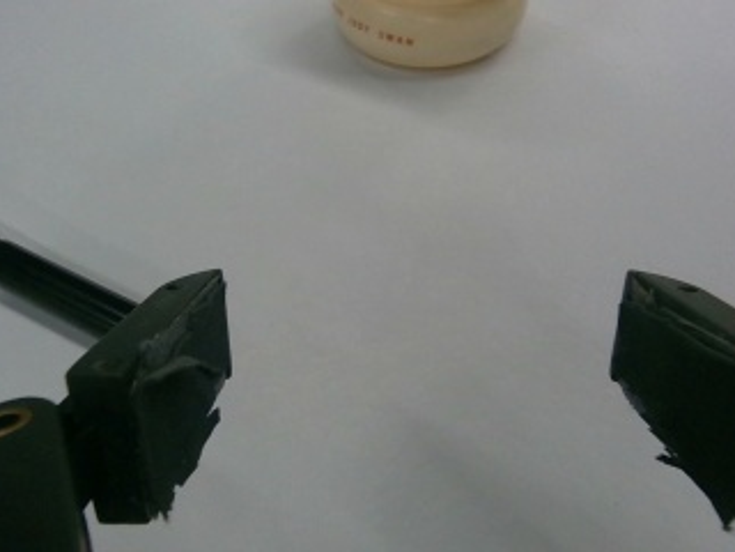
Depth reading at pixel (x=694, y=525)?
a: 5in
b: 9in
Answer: a
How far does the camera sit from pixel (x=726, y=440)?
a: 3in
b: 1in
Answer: a
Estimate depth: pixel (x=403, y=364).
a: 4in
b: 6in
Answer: b
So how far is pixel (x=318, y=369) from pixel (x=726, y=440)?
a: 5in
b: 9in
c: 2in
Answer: a
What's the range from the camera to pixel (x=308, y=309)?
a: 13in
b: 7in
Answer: b
